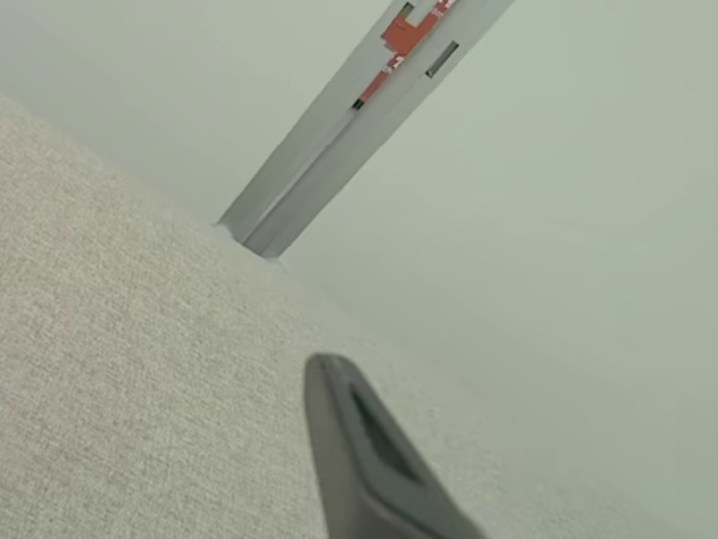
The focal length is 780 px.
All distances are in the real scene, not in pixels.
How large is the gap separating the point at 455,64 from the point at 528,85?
0.068m

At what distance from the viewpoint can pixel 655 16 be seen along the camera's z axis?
0.755 m

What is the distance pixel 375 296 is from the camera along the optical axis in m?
0.855

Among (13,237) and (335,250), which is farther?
(335,250)

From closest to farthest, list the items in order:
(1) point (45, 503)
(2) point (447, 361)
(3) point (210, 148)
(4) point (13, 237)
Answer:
(1) point (45, 503), (4) point (13, 237), (3) point (210, 148), (2) point (447, 361)

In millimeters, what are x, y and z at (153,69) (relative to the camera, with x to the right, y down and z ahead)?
(-183, -184, 700)

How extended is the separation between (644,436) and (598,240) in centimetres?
27.3

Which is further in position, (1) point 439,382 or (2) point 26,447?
(1) point 439,382

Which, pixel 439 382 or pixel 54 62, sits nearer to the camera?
pixel 439 382

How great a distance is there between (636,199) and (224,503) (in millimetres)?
650

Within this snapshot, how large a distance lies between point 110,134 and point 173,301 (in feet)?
1.382

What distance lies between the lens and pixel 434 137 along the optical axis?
779 mm

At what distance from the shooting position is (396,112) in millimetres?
760

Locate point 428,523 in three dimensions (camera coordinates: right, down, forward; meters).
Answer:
(0.007, 0.025, 0.080)

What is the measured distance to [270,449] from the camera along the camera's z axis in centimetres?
32.0

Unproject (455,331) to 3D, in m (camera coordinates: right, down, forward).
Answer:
(0.097, 0.067, 0.888)

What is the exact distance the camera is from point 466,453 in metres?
0.456

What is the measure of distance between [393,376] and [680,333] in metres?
0.537

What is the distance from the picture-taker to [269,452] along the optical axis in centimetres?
31.8

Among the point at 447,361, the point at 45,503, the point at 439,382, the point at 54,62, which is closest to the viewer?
the point at 45,503

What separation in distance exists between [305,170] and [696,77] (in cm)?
33.8

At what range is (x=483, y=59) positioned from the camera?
74.9 centimetres

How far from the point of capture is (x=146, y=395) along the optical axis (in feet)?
0.948
